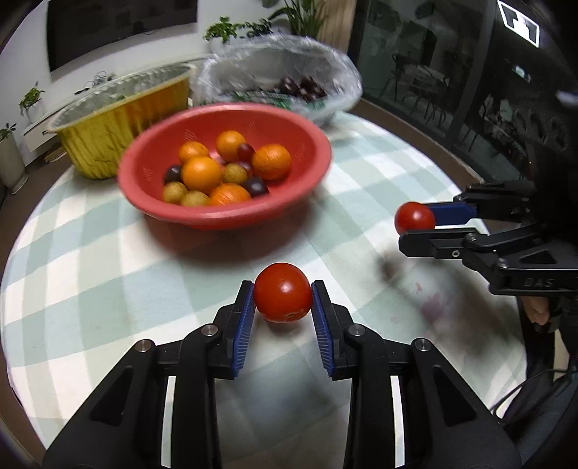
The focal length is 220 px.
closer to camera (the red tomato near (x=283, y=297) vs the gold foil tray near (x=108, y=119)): red tomato
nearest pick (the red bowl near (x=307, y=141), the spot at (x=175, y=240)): spot at (x=175, y=240)
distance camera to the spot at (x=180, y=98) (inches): 8.9
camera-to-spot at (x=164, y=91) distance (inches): 7.4
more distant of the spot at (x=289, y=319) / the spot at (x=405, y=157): spot at (x=405, y=157)
